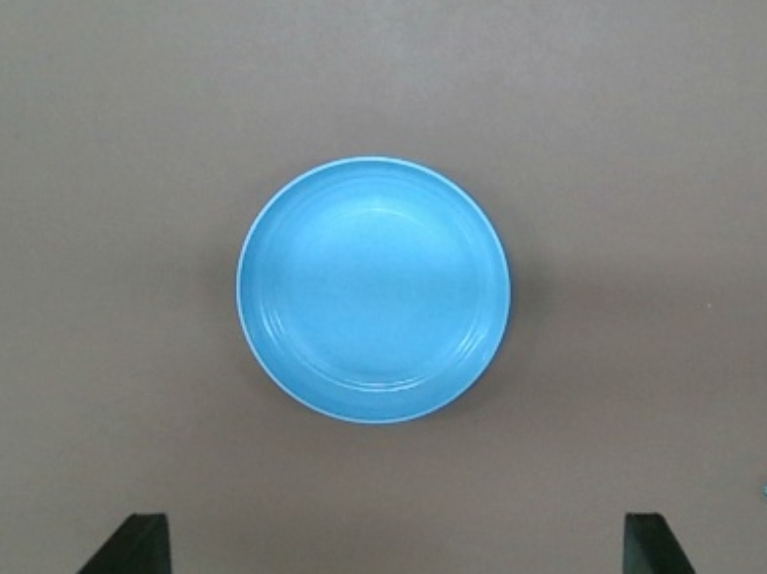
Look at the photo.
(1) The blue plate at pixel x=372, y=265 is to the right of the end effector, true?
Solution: Nope.
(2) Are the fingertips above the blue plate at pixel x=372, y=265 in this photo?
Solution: Nope.
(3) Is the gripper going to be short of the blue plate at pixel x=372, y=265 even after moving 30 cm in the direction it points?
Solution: Yep.
